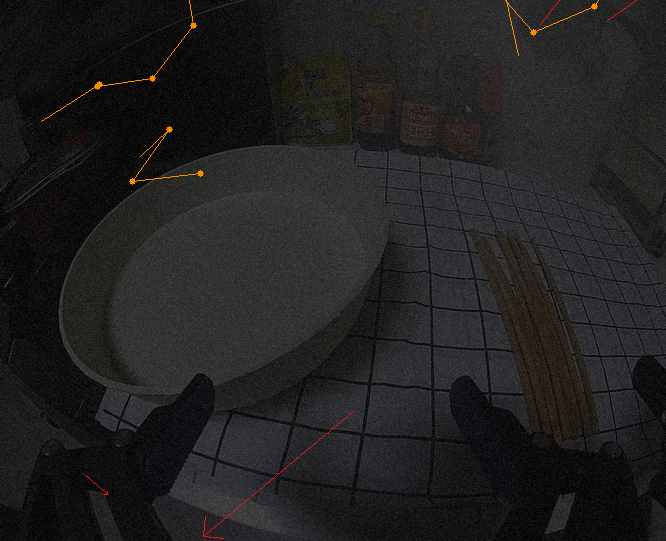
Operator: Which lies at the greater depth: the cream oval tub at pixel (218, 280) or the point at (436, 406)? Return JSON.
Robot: {"value": "cream oval tub at pixel (218, 280)"}
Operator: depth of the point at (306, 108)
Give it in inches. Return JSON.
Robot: {"value_in": 18.7}
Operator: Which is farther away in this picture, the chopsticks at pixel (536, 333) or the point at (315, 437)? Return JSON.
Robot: {"value": "chopsticks at pixel (536, 333)"}
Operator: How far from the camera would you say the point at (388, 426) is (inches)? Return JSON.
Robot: {"value_in": 6.8}
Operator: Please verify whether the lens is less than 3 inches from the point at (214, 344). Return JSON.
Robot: {"value": false}
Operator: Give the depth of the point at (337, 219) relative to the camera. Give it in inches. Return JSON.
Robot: {"value_in": 11.7}
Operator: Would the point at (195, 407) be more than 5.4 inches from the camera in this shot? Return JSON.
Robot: {"value": false}
